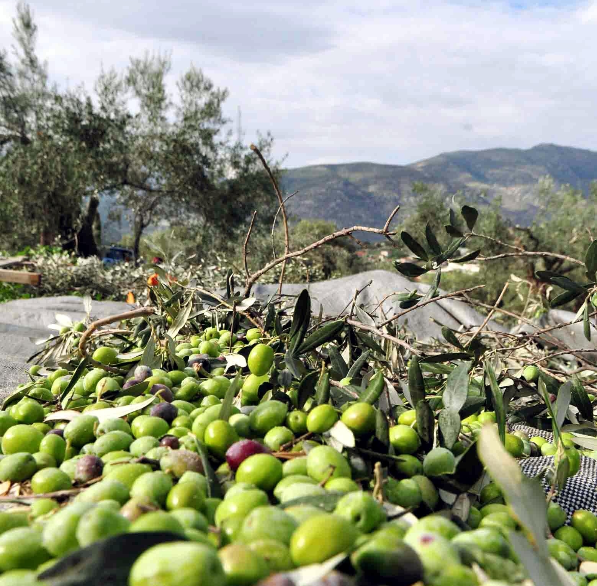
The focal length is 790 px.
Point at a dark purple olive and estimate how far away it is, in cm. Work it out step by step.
Position in the image: (243, 451)
Opposite edges: (226, 460), (262, 444)
Apparent span = √((262 - 226)² + (460 - 444)²) = 39 px
True span ≈ 1.9 cm
Distance = focal length · true span / apparent span = 790 · 1.9 / 39 = 38.5 cm
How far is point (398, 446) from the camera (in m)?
0.393
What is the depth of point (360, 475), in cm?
36.8
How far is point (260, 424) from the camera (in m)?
0.406
